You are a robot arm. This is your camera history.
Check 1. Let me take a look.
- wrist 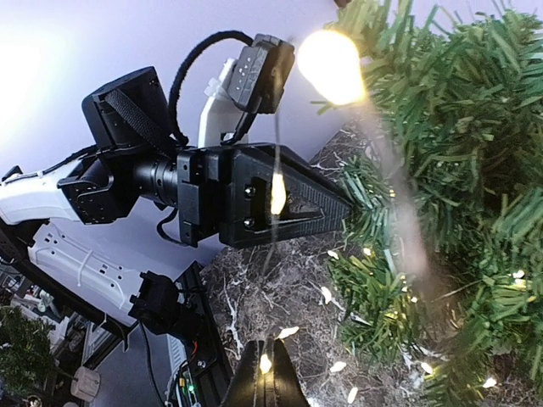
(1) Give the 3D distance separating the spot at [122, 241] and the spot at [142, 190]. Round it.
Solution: ~18 inches
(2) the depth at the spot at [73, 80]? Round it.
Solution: ~18 inches
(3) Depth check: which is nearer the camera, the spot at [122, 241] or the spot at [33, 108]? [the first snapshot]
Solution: the spot at [33, 108]
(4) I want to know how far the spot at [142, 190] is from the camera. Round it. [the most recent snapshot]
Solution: ~10 inches
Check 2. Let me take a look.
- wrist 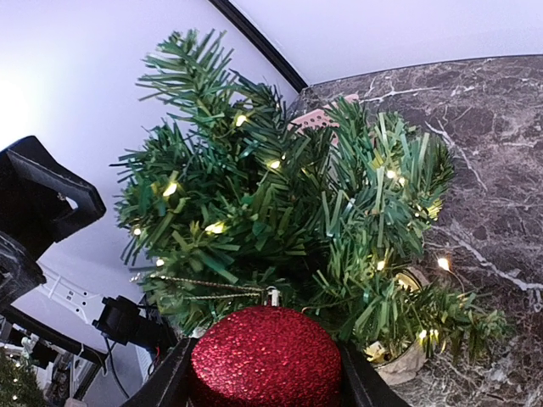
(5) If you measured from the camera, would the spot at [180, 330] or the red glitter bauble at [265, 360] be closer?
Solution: the red glitter bauble at [265, 360]
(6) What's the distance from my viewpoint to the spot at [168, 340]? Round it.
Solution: ~20 inches
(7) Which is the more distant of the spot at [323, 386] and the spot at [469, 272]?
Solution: the spot at [469, 272]
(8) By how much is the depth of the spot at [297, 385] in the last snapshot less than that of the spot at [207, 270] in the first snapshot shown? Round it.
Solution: 22 inches
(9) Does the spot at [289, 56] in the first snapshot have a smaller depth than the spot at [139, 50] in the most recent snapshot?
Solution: yes
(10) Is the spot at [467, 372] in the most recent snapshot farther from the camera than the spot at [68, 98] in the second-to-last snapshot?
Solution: no
